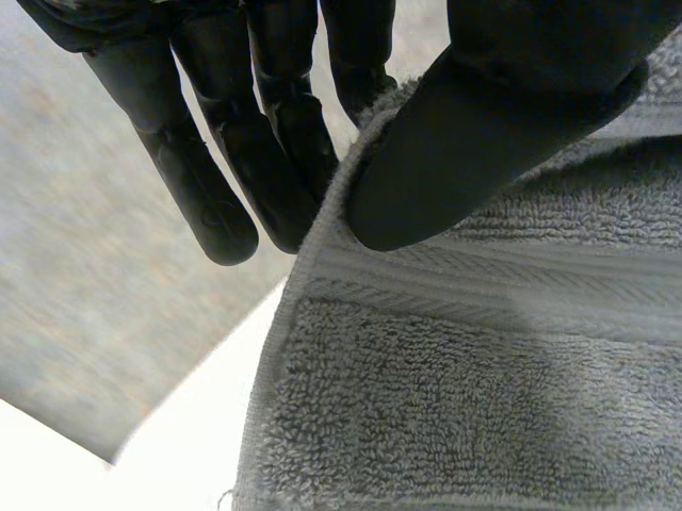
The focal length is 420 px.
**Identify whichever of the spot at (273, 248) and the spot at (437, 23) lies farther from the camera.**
The spot at (437, 23)

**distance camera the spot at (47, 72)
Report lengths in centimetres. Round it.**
53 centimeters

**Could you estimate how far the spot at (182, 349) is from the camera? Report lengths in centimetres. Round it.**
66 centimeters

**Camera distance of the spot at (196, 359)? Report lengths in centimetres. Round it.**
67 centimeters

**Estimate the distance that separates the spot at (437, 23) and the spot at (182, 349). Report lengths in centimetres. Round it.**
76 centimeters

